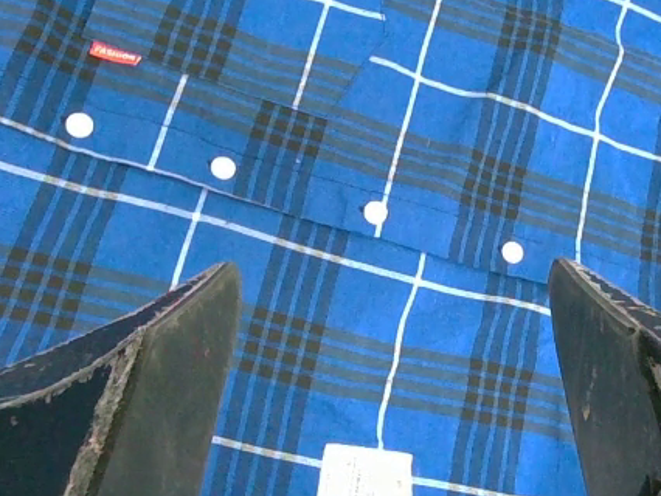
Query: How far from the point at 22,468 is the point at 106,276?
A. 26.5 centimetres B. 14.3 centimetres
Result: A.
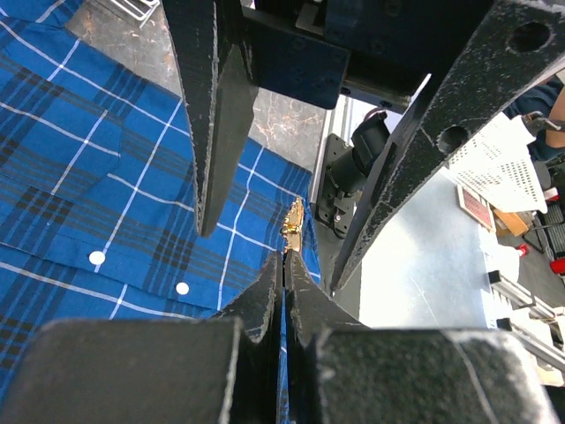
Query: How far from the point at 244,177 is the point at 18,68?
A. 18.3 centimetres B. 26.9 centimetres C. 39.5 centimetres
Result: B.
